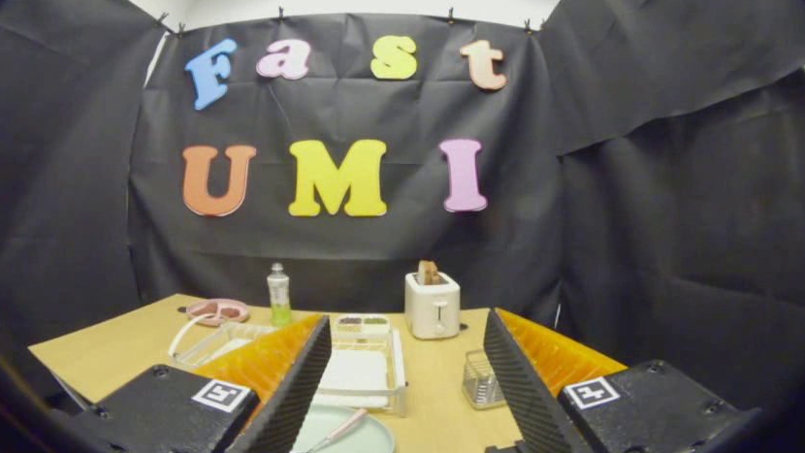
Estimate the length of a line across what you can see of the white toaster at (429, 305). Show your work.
True size ≈ 13.7 cm
Endpoints: (404, 305), (459, 305)
Apparent size = 459 - 404 = 55 px
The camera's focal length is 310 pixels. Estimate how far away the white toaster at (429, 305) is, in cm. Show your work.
Distance = focal length · true size / apparent size = 310 · 13.7 / 55 = 77.2 cm
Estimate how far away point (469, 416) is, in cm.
37.0
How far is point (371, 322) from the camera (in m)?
0.812
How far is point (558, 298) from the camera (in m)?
1.101
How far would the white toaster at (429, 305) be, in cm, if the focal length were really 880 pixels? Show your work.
Distance = focal length · true size / apparent size = 880 · 13.7 / 55 = 219.2 cm
